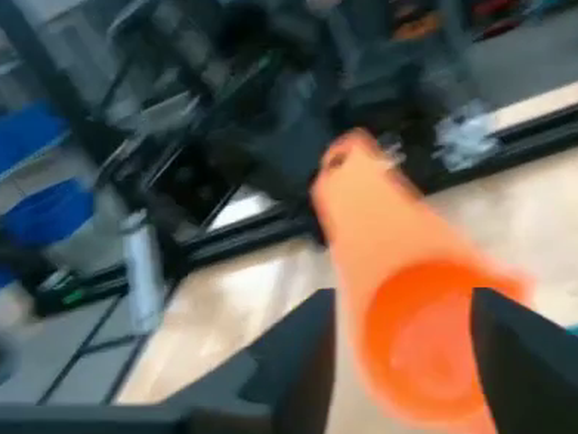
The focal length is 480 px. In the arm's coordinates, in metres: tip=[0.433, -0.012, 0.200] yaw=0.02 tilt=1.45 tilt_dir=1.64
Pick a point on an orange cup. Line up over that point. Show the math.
Orange cup: at (410, 267)
Going straight down, the gripper lands: below the picture
Error right in the picture ≈ -0.001 m
Error up in the picture ≈ 0.049 m
Picture right, in the arm's axes = (cos(yaw), sin(yaw)) = (cos(0.02), sin(0.02)) = (1.000, 0.020)
Picture up, in the arm's axes = (-sin(yaw), cos(yaw)) = (-0.020, 1.000)
Move = error right × picture right + error up × picture up = -0.001 × (1.000, 0.020) + 0.049 × (-0.020, 1.000) = (-0.002, 0.049) m
Goal = tip + move = (0.433, -0.012) + (-0.002, 0.049) = (0.431, 0.037) m
Distance to move = √((-0.002)² + 0.049²) = 0.049 m
Lined up already (within 0.02 m)? 0.049 ≥ 0.02, so no
